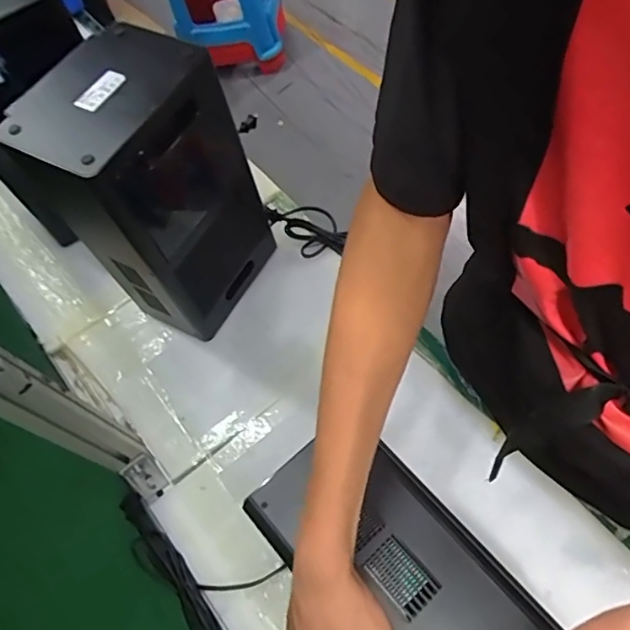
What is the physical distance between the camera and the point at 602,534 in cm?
65.3

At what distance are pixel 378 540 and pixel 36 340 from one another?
2.011 feet

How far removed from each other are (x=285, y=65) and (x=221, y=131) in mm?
1690

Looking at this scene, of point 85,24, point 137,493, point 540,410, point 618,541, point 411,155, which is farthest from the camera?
point 85,24

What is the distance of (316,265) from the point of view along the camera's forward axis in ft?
2.862

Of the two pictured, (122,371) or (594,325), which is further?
(122,371)

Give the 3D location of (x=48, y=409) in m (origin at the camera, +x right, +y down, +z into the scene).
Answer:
(-0.251, 0.089, 0.564)

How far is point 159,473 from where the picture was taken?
0.755 meters

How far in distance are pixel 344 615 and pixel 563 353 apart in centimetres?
24.3

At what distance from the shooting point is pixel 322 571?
39.0 cm

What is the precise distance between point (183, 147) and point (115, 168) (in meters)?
0.094

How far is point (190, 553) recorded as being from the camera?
704 mm

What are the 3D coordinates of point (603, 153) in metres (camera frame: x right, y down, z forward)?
(0.139, -0.078, 0.260)

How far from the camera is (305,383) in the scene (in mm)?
801

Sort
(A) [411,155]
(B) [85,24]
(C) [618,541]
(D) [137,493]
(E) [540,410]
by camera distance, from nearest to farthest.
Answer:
(A) [411,155]
(E) [540,410]
(C) [618,541]
(D) [137,493]
(B) [85,24]

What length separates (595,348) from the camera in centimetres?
36.4

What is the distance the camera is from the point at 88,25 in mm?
1342

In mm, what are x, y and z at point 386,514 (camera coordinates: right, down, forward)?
(65, 177, 502)

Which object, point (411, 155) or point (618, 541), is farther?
point (618, 541)

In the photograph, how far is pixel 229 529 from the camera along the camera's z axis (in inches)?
27.88

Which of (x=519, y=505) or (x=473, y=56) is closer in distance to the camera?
(x=473, y=56)

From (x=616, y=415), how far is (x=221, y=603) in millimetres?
502

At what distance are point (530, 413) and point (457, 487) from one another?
0.955ft
